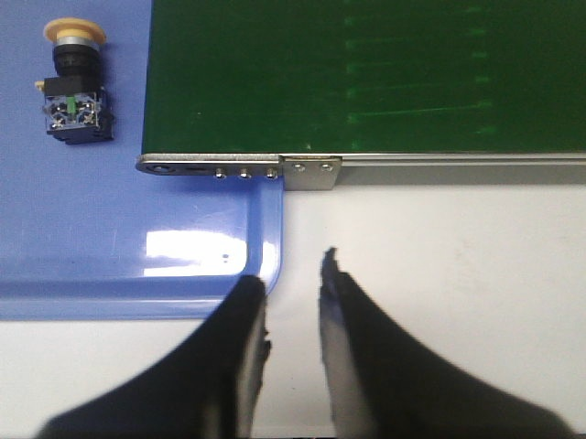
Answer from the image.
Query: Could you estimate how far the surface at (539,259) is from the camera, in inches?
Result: 11.8in
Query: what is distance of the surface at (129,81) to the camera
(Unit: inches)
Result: 12.7in
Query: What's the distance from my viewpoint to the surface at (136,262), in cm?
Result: 29.6cm
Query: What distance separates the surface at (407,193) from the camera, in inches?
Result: 12.1in
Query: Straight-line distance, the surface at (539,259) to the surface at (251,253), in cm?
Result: 19.0cm
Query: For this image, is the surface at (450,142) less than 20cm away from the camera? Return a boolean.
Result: False
